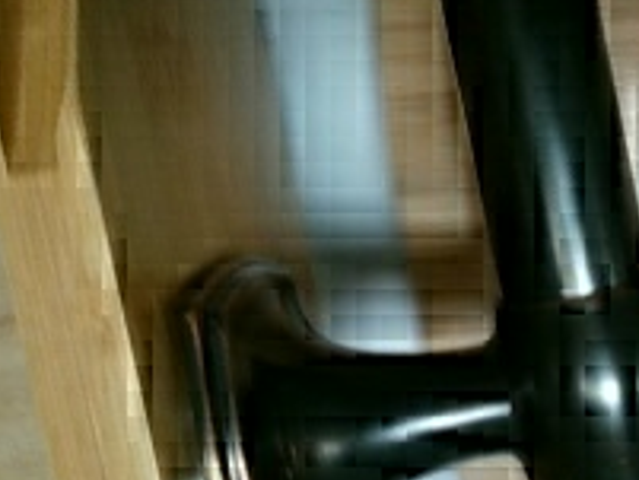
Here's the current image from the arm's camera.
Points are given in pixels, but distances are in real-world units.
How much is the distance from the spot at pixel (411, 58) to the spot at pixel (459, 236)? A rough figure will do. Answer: 4 centimetres
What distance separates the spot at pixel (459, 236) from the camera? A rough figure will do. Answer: 21 centimetres
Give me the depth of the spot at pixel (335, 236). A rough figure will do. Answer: 22 centimetres
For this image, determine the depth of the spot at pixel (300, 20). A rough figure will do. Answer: 22 centimetres
